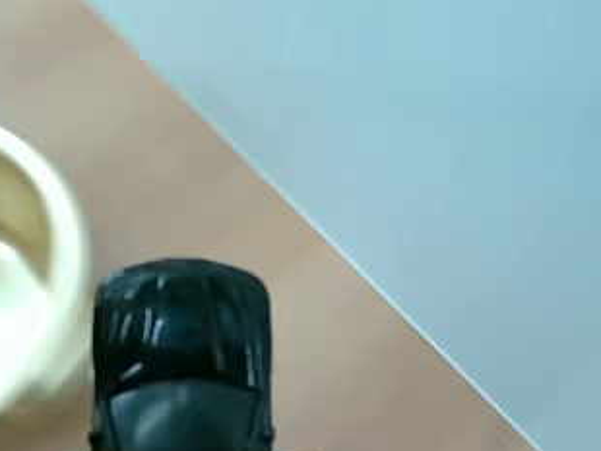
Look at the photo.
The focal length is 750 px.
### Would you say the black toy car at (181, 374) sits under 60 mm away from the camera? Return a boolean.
False

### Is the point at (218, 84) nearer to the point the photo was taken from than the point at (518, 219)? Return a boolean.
False

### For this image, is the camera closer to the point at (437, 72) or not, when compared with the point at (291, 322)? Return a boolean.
True

